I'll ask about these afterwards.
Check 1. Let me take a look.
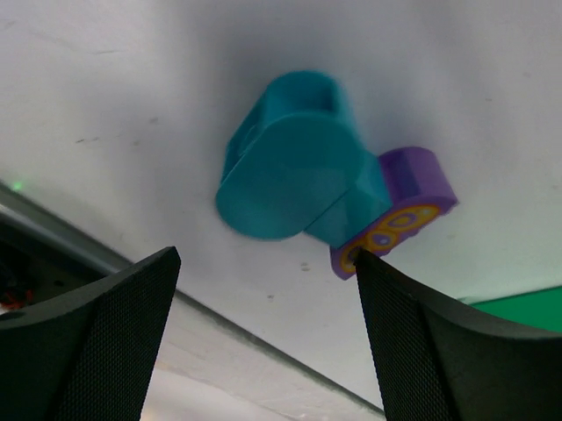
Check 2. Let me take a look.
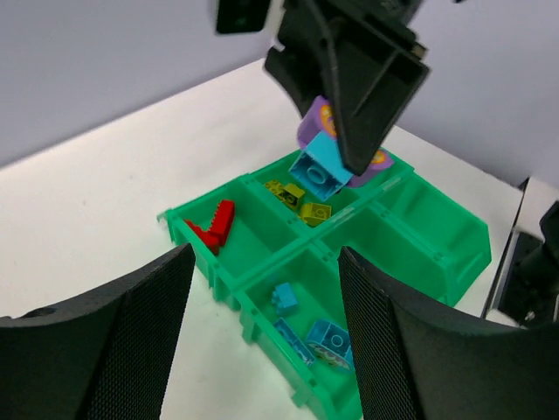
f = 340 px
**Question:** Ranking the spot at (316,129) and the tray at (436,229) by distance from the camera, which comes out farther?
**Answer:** tray at (436,229)

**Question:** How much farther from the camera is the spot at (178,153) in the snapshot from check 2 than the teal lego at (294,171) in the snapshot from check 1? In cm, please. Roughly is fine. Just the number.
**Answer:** 50

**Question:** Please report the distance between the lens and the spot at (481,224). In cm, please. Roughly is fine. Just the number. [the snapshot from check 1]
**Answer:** 18

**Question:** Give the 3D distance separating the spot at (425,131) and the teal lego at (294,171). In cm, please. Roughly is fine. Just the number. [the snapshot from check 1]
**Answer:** 6

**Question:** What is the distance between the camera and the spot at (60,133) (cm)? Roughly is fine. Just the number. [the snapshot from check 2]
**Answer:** 58

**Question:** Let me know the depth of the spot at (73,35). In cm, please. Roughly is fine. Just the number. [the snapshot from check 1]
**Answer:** 12

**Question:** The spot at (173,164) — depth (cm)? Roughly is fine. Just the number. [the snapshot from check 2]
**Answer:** 59

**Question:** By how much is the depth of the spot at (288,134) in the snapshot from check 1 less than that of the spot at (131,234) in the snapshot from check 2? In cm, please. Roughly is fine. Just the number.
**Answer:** 38

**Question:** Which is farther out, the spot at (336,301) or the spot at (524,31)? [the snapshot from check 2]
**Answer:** spot at (524,31)

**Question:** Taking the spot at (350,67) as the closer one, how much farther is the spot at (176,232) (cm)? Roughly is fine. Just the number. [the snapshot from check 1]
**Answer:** 7

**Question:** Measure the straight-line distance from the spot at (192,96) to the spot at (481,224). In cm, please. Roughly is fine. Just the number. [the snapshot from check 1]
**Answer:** 16

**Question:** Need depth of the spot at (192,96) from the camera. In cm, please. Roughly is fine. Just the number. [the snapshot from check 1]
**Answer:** 14

